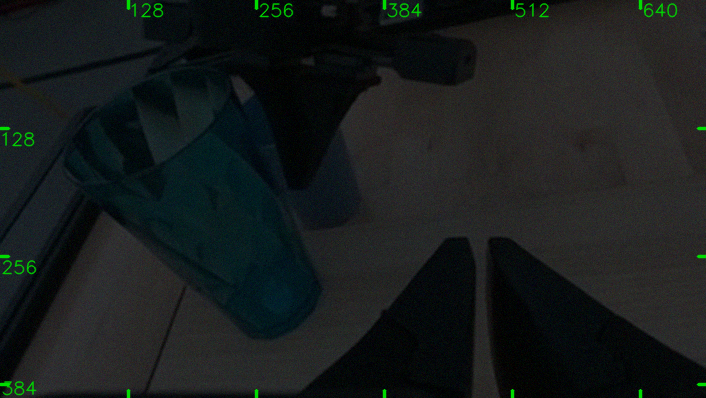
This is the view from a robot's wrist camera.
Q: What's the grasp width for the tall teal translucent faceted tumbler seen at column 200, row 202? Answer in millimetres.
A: 77 mm.
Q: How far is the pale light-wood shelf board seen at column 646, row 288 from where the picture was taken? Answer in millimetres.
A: 343 mm.
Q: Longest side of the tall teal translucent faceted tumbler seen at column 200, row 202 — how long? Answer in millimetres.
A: 159 mm.
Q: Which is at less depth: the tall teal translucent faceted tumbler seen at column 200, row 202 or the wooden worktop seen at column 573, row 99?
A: The tall teal translucent faceted tumbler.
